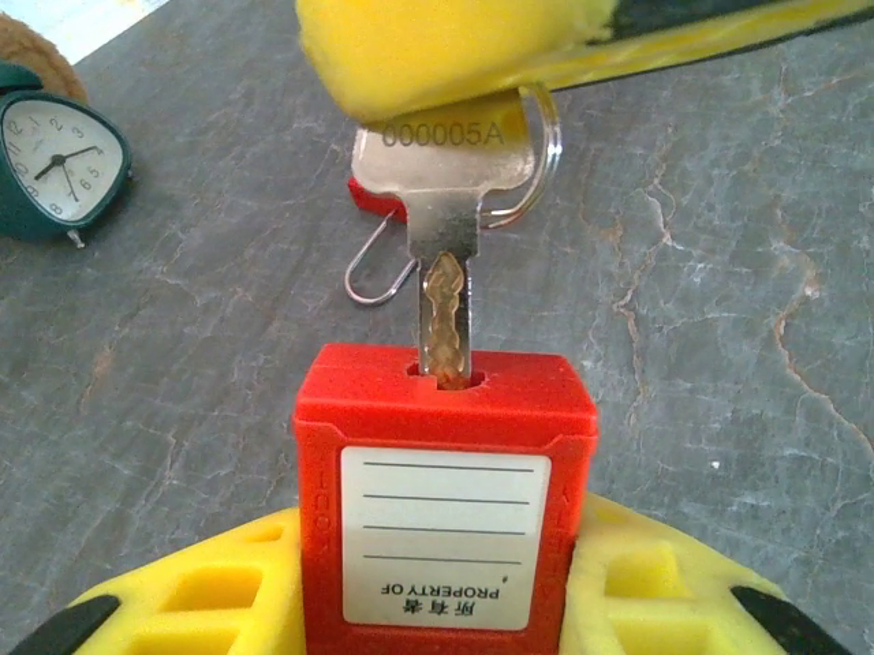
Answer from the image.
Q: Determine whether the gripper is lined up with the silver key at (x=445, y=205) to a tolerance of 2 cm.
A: no
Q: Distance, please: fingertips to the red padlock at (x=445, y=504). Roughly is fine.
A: 0.03 m
